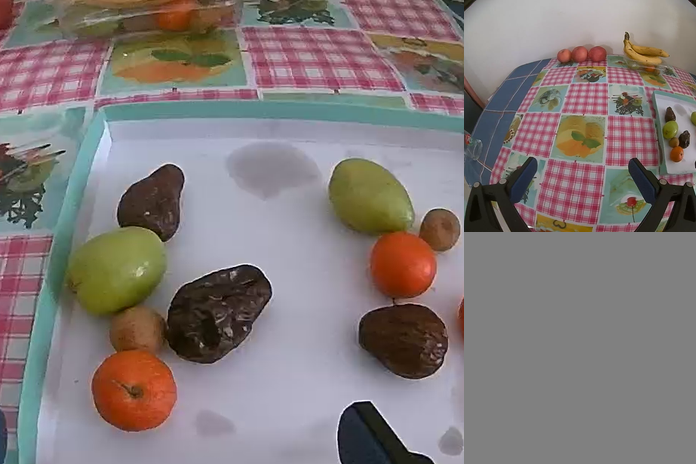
Give me the depth of pixel (92, 74). Use inches. Tell me briefly. -> Looks like 14.1 inches.
What distance separates pixel (66, 8) from the camera? Use inches. Answer in a sentence. -> The depth is 14.1 inches.
What is the distance between the camera and pixel (258, 415)? Use inches. Answer in a sentence. -> It's 8.0 inches away.
What distance is pixel (349, 51) from the camera at? Use inches. Answer in a sentence. -> It's 15.4 inches away.
Estimate depth: pixel (360, 39). Use inches. Tell me briefly. -> Maybe 16.4 inches.
distance pixel (360, 39) and pixel (66, 8)
Use inches. Answer in a sentence. -> They're about 10.8 inches apart.
